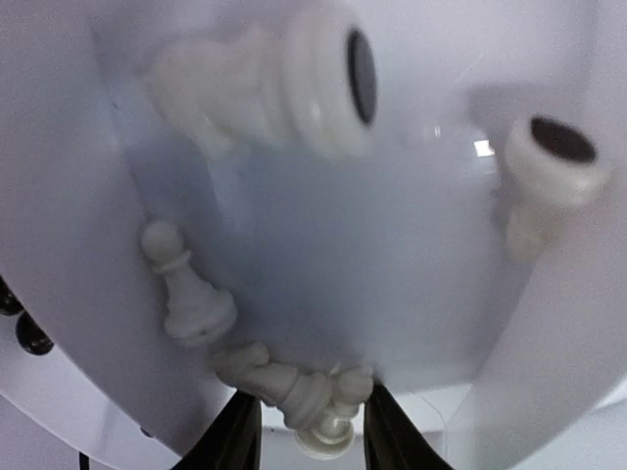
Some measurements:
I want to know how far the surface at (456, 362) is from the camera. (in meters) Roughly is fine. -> ~0.08 m
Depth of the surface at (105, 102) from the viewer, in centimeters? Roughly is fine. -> ~5 cm
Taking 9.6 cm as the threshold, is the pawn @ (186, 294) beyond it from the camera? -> no
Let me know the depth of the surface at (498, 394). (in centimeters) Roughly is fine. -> ~7 cm
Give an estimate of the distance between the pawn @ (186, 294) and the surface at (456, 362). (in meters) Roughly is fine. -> ~0.07 m
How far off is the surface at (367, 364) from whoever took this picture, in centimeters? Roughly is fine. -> ~8 cm
